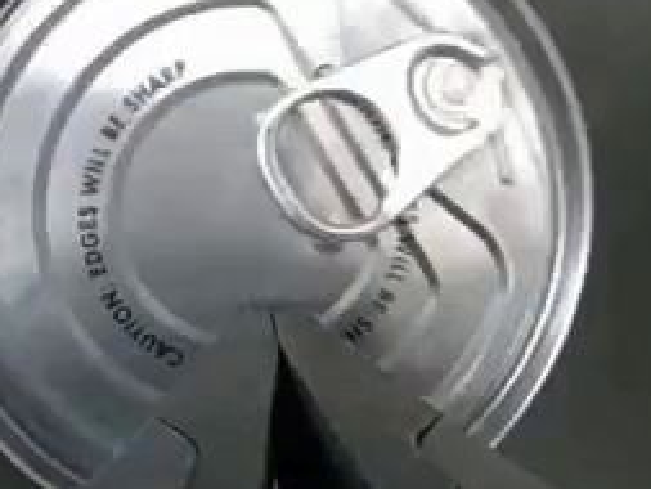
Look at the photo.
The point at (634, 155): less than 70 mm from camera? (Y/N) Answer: N.
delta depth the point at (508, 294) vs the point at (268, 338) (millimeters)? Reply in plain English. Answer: Depth difference is 26 mm.
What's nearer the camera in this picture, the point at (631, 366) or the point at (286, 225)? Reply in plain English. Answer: The point at (286, 225).
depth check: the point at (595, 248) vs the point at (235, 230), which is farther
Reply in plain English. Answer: The point at (595, 248).
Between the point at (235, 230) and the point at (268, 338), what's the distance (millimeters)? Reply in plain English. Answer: Best guess: 20 mm.
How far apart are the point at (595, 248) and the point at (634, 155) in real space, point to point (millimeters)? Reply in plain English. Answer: Around 21 mm.
